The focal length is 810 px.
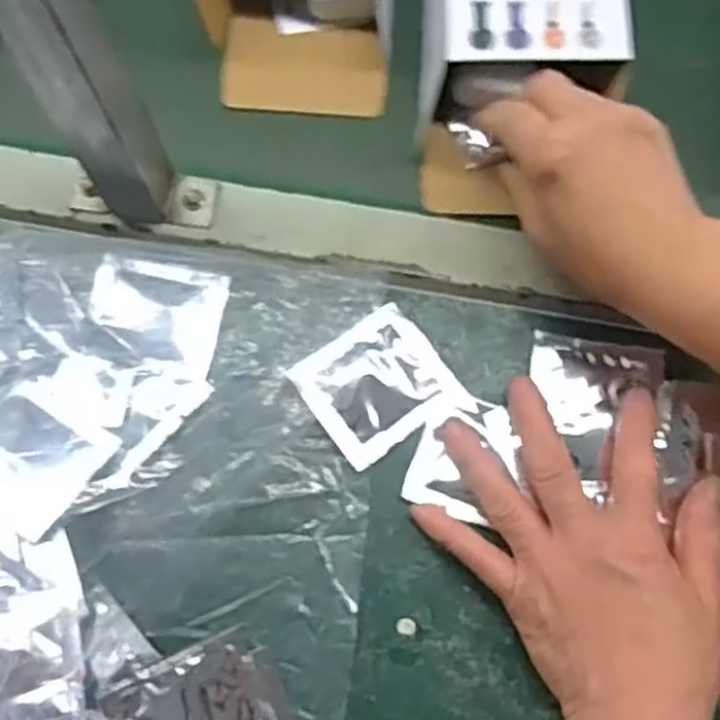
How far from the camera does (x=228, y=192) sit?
0.461m

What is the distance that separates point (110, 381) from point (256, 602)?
13.6 cm

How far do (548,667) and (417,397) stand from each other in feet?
0.482

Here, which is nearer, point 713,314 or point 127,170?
point 713,314

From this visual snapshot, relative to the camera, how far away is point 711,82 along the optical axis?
0.504 meters

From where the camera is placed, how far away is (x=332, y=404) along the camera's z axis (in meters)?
0.418

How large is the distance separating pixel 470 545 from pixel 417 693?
7.5 centimetres

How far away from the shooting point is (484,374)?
1.410 ft

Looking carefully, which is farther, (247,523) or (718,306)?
(247,523)

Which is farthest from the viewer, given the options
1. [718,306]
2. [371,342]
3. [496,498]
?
[371,342]

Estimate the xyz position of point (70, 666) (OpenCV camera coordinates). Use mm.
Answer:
(-131, 140, 365)

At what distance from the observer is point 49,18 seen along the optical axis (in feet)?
1.027

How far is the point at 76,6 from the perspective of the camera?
324 millimetres

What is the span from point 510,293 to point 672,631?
19.0cm

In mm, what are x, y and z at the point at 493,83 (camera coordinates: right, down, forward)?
(75, -153, 450)

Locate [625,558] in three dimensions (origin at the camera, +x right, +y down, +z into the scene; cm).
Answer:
(12.0, 9.0, 35.7)

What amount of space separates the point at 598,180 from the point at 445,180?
0.392 feet

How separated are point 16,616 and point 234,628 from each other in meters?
0.098

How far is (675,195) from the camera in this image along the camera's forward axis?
14.92 inches

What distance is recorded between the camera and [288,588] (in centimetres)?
39.7

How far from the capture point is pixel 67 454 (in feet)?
1.311

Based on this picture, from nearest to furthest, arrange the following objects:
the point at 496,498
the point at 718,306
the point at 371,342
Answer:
the point at 718,306
the point at 496,498
the point at 371,342
